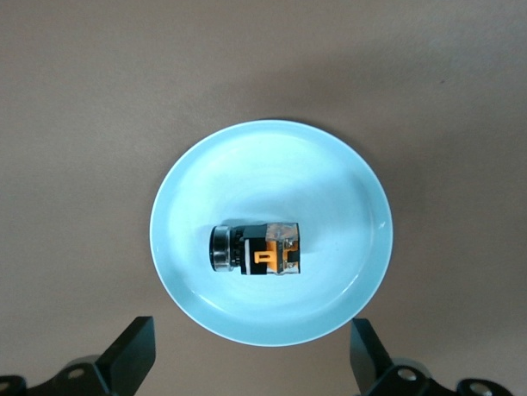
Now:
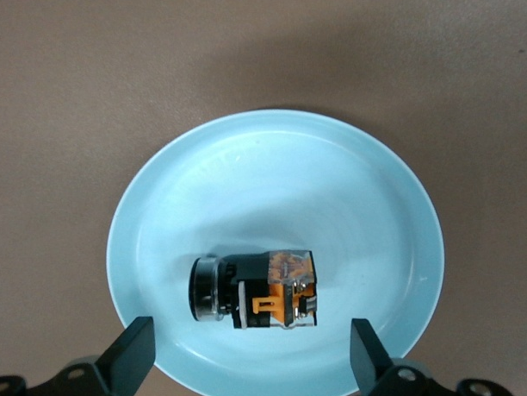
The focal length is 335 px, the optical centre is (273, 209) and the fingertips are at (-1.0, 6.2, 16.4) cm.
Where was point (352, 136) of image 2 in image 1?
[327, 141]
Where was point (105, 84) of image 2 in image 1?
[153, 101]
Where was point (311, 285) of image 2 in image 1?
[296, 242]
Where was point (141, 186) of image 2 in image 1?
[176, 174]
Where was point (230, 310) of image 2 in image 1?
[238, 262]
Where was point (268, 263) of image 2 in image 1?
[266, 229]
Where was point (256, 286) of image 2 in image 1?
[257, 243]
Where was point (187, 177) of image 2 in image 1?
[208, 168]
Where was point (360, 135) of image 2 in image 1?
[333, 139]
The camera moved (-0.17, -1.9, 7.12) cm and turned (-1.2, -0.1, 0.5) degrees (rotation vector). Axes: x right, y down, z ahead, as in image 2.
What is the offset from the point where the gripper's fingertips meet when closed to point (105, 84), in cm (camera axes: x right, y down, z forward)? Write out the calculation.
Same point in image 1: (153, 101)
Lens distortion: small
With the camera's turn undone = (153, 101) rotated by (1.2, 0.1, -0.5) degrees = (152, 94)
Shift in x = 152 - 105 = 47 px
Pixels from centre = 152 - 273 = -121 px
Depth = (focal length * move right - pixels from centre * move ahead) / shift = (335 * (-0.17) - (-121) * 7.12) / 47 = (-56.95 - (-861.52)) / 47 = 804.57 / 47 = 17.1 cm
Right of the camera = (x - centre x) * depth / focal length = (105 - 273) * 17.1 / 335 = -8.6 cm
Down from the camera = (y - centre y) * depth / focal length = (84 - 209) * 17.1 / 335 = -6.4 cm
From the fingertips = (right, down, depth) - fingertips = (-8.6, -6.4, 17.1) - (-1.0, 6.2, 16.4) = (-7.6, -12.6, 0.7) cm
Would the fingertips close on that exact spot? no
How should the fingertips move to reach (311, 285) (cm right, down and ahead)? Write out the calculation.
Same point in image 1: (296, 242)
Lens distortion: small
With the camera's turn undone = (296, 242) rotated by (1.2, 0.1, -0.5) degrees = (297, 235)
Shift in y = 235 - 285 = -50 px
Pixels from centre = 235 - 209 = 26 px
Depth = (focal length * move down - pixels from centre * move ahead) / shift = (335 * (-1.9) - 26 * 7.12) / (-50) = (-636.5 - 185.12) / (-50) = -821.62 / (-50) = 16.4 cm
Right of the camera = (x - centre x) * depth / focal length = (311 - 273) * 16.4 / 335 = 1.9 cm
Down from the camera = (y - centre y) * depth / focal length = (285 - 209) * 16.4 / 335 = 3.7 cm
From the fingertips = (right, down, depth) - fingertips = (1.9, 3.7, 16.4) - (-1.0, 6.2, 16.4) = (2.9, -2.5, 0.0) cm
Would the fingertips close on that exact spot? no
